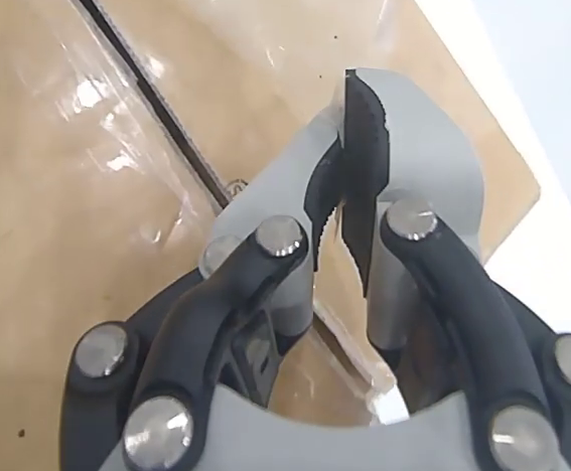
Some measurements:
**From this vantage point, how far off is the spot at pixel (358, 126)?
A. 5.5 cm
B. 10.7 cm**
B.

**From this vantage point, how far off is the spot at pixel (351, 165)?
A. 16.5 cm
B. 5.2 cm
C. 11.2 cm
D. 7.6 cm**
C.

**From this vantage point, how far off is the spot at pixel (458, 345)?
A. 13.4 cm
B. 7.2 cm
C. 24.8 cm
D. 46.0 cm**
B.

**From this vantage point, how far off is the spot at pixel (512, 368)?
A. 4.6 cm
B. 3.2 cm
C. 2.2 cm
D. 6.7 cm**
D.

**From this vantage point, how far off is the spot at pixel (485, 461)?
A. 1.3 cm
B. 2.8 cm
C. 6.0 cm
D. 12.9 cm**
C.

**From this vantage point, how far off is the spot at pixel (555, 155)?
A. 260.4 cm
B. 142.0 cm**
B.

